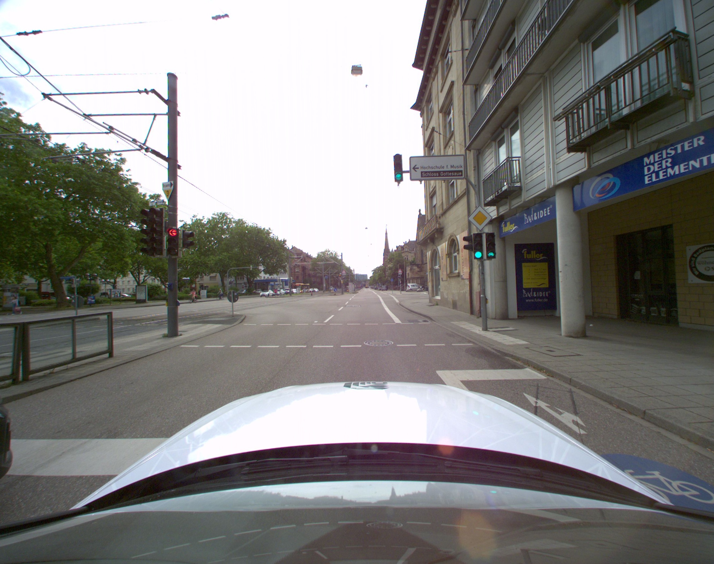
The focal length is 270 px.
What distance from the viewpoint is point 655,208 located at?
26.8 feet

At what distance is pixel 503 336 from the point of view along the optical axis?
7.32 meters

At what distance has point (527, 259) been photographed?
10725 mm

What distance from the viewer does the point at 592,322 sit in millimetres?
8827

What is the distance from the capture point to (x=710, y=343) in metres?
5.56

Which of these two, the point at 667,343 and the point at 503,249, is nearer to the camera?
the point at 667,343

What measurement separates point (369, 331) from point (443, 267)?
9126 mm

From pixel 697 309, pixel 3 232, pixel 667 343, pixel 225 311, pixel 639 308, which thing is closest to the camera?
pixel 667 343

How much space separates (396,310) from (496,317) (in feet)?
23.5

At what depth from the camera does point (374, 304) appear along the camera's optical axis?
21866mm

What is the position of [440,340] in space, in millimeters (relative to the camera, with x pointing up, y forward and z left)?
(-1562, 7004, -2062)

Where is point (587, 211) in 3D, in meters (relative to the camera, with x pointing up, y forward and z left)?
(2.69, 10.55, -8.90)

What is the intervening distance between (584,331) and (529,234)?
511 cm

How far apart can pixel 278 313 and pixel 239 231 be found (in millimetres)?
57104

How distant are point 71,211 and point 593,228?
3877 cm

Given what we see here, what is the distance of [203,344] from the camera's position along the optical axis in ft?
22.7

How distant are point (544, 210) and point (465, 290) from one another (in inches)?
217

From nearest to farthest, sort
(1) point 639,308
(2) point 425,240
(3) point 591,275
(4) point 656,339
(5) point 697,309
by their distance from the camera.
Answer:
(4) point 656,339 < (5) point 697,309 < (1) point 639,308 < (3) point 591,275 < (2) point 425,240

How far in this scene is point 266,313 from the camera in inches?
605

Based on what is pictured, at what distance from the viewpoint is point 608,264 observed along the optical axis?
32.2ft

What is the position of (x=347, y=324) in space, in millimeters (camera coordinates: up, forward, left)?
(-1704, 10438, 576)

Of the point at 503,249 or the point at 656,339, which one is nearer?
the point at 656,339

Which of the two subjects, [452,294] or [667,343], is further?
[452,294]
